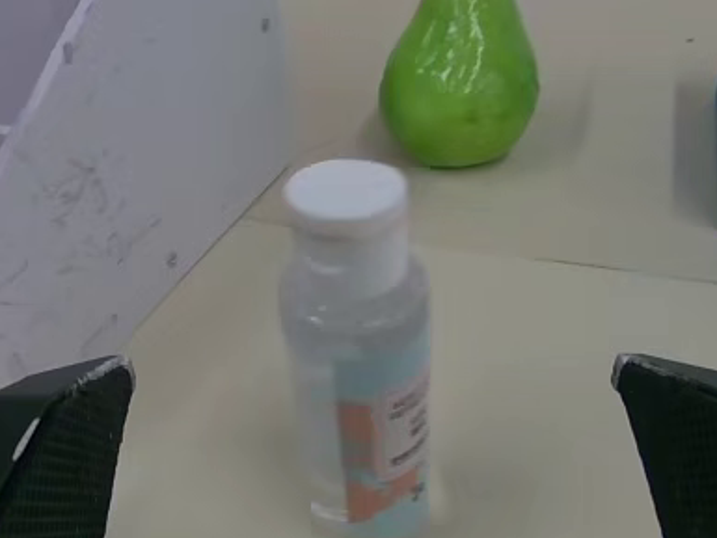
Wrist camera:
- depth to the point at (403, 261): 14.9 cm
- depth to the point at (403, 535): 18.8 cm
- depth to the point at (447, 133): 31.3 cm
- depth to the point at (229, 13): 28.2 cm
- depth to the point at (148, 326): 26.2 cm
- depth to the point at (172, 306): 27.2 cm
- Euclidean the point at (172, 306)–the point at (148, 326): 1.3 cm
